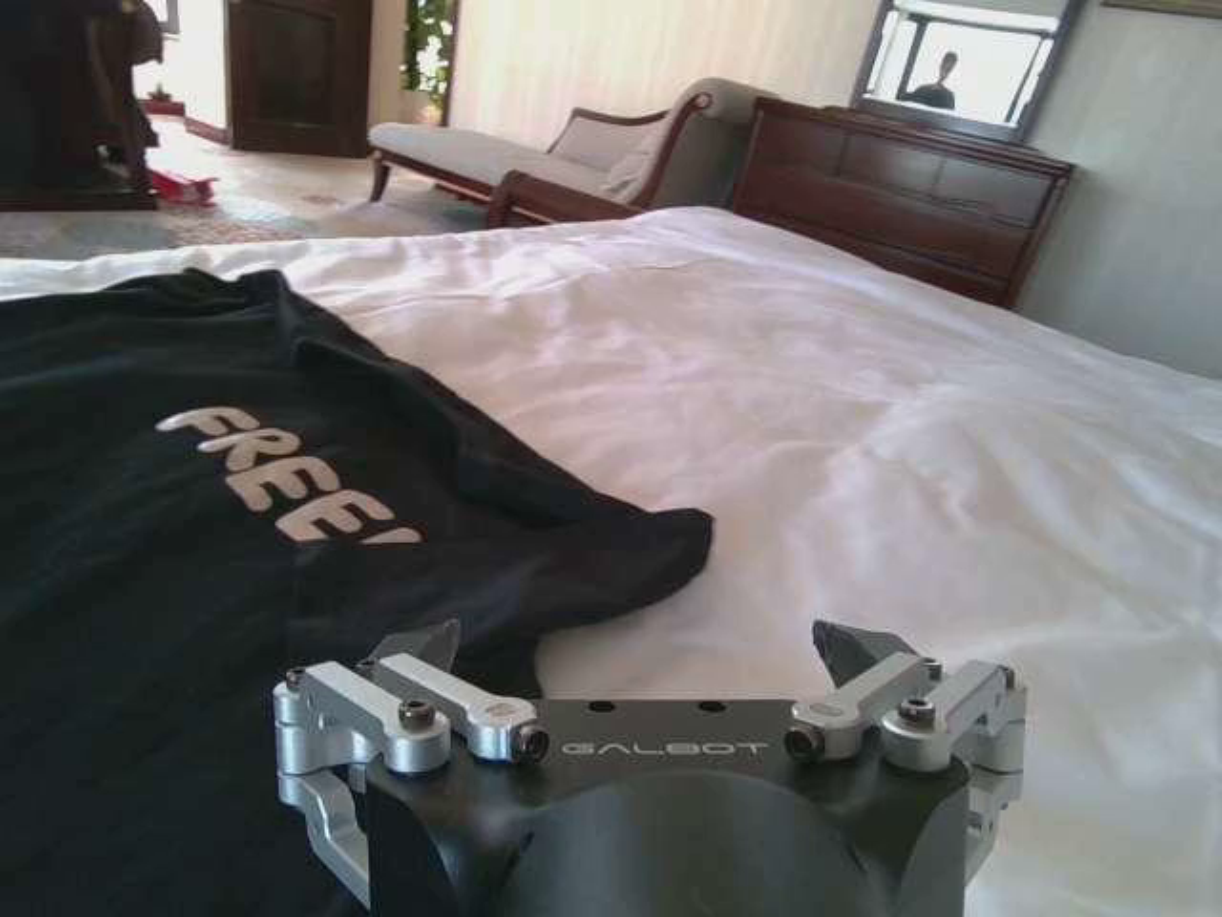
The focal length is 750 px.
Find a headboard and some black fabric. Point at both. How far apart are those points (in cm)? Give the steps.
Headboard: at (944, 209), depth: about 264.4 cm
Black fabric: at (159, 602), depth: about 32.0 cm
Offset across the image: about 170.9 cm
Depth offset = 264.4 - 32.0 = 232.4 cm
Total distance = sqrt(offset across the image^2 + depth offset^2) = sqrt(170.9^2 + 232.4^2) = 288.5 cm
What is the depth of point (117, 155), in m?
3.092
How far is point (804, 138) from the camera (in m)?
2.840
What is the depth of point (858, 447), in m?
0.608
